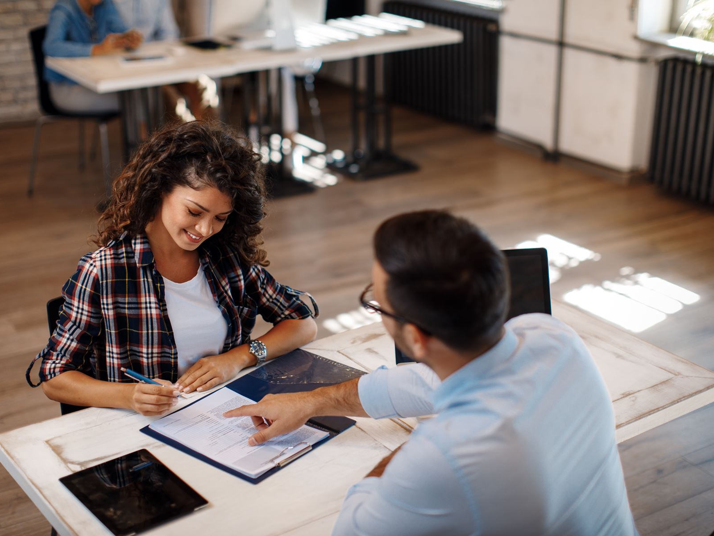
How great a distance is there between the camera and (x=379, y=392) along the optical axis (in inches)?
60.6

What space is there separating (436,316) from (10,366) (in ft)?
8.51

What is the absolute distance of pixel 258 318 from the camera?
3676mm

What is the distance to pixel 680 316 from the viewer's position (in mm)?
3479

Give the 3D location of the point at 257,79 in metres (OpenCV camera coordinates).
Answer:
(-0.59, -1.12, 5.04)

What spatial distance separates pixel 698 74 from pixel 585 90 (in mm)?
777

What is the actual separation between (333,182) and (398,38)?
0.94 m

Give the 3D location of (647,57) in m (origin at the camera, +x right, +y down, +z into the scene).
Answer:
(1.65, -1.19, 4.79)

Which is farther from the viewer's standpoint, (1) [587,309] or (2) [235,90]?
(2) [235,90]

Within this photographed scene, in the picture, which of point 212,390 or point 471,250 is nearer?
point 471,250

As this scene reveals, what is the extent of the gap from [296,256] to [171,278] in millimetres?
2275

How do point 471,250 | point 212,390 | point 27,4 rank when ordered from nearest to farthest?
point 471,250, point 212,390, point 27,4

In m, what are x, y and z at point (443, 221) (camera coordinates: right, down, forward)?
(0.11, -0.06, 1.10)

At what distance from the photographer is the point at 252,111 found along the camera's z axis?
20.1 ft

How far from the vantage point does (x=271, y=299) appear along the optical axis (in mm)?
2009

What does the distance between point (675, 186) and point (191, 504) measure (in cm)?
409

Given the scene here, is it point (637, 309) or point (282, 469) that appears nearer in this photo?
point (282, 469)

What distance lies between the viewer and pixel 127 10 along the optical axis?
486 cm

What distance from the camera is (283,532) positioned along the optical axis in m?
1.36

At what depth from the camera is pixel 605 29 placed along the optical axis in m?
4.93

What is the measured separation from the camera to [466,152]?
5.66m

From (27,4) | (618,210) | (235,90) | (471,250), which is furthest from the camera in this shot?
(235,90)

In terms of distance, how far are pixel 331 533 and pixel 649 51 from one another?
4.18 m
